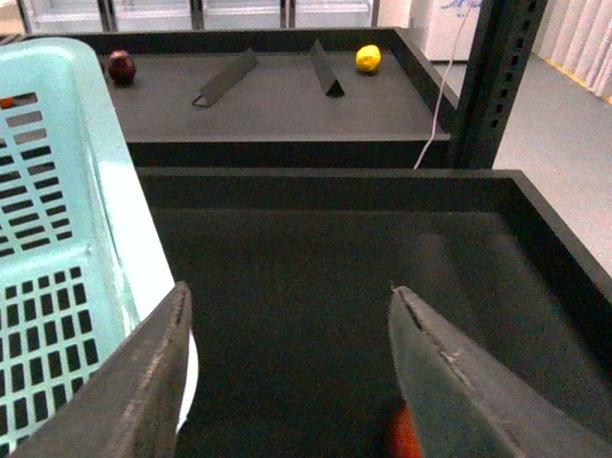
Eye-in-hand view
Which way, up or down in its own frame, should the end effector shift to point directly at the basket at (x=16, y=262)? It's down.
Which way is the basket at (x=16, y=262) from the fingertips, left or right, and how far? Close to 0.21m left.
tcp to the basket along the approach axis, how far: The basket is 0.24m ahead.
